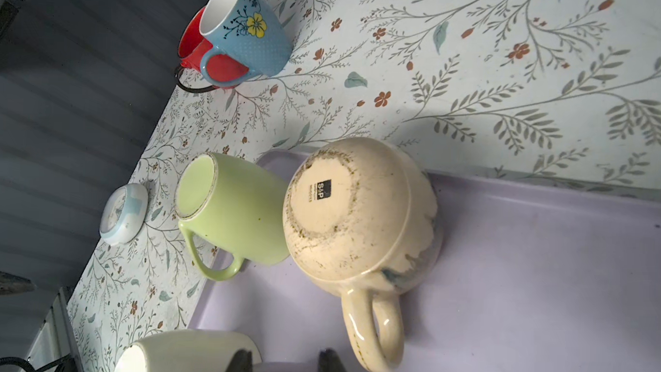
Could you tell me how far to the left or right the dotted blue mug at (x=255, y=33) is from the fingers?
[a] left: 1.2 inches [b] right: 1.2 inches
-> [a]
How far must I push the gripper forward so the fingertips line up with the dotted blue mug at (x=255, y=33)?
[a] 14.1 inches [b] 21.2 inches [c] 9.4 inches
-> [a]
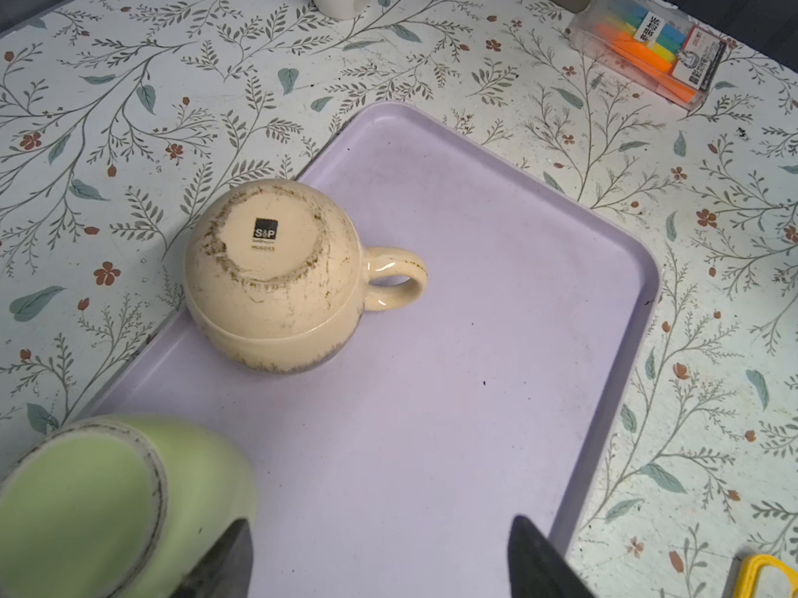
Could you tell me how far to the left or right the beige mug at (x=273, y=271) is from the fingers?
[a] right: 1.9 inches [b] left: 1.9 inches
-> [b]
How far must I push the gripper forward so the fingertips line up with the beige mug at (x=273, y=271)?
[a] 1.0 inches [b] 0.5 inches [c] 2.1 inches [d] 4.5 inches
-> [d]
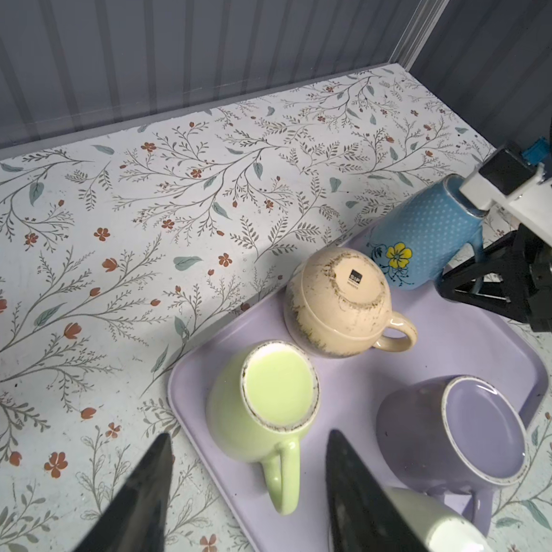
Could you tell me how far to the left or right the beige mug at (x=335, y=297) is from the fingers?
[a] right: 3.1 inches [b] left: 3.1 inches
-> [a]
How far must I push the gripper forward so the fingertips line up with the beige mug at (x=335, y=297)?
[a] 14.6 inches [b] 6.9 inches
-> [b]
